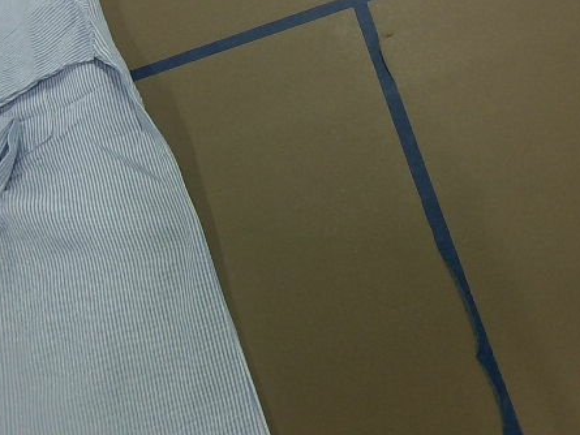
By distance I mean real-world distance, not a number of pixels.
Please compute the straight-line distance between the spot at pixel (99, 159) and the spot at pixel (248, 56). Roughly is fine.
roughly 13 centimetres
How much extra depth does the spot at pixel (52, 61) have over the spot at pixel (502, 340)? Roughly is fine.
roughly 11 centimetres
How far off is the spot at pixel (502, 340) from the spot at pixel (104, 288)? Roughly is fine.
roughly 25 centimetres
